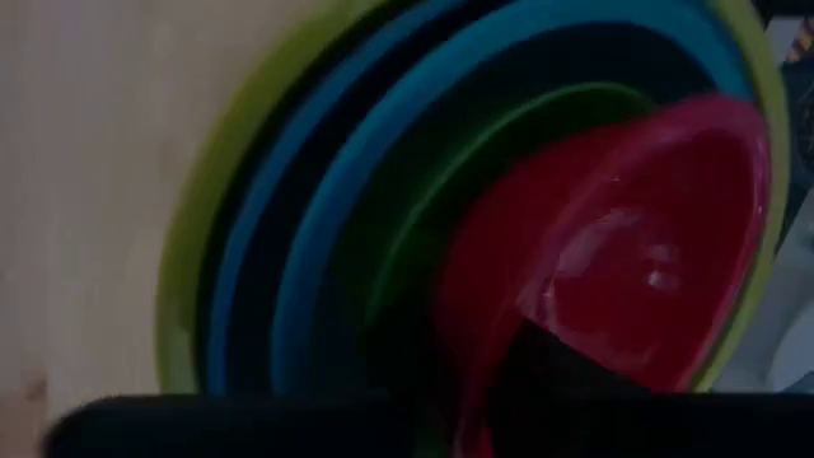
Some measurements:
[request] how far to strafe and how far to raise or lower to aim at the red bowl at [636, 242]
[reply] right 6.4 cm; up 0.6 cm
[request] What's the remaining forward stroke to the red bowl at [636, 242]?
[reply] roughly 2.9 cm
